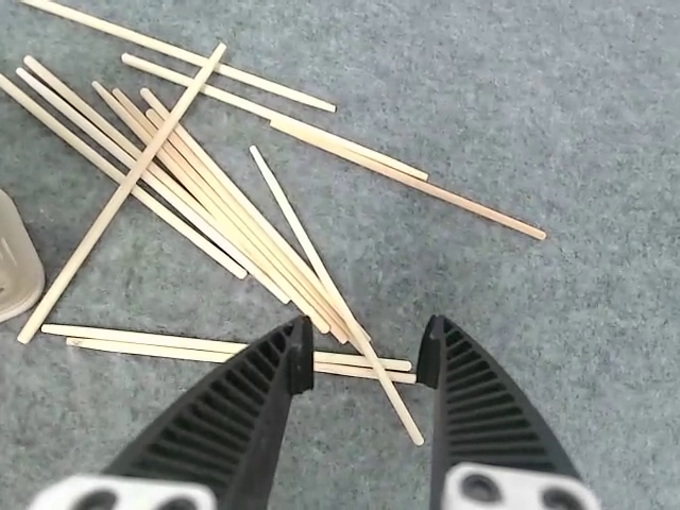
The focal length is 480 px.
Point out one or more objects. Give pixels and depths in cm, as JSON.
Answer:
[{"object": "basket", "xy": [13, 267], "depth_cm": 24.0}, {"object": "chopsticks", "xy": [203, 203], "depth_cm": 27.4}]

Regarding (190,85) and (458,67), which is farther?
(458,67)

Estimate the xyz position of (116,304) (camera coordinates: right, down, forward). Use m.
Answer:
(-0.125, 0.026, 0.255)

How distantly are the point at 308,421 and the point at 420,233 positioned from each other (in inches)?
5.22

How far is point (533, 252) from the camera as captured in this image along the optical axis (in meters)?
0.327

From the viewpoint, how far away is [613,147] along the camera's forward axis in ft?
1.204

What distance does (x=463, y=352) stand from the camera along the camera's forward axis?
11.6cm

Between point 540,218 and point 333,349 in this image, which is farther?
point 540,218

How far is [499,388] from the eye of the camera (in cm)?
10.0

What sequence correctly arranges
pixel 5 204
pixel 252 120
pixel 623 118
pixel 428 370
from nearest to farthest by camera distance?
1. pixel 428 370
2. pixel 5 204
3. pixel 252 120
4. pixel 623 118

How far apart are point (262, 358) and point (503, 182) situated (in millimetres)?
266

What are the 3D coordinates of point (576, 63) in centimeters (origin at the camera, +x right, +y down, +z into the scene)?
(17.5, -15.0, 37.6)

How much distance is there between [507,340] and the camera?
30.6 centimetres

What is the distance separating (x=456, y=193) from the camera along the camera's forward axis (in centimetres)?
32.2

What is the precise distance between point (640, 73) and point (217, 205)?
0.354 meters

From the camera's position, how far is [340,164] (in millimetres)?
306

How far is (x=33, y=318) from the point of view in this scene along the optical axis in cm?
24.0

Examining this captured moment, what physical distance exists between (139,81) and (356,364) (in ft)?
0.696
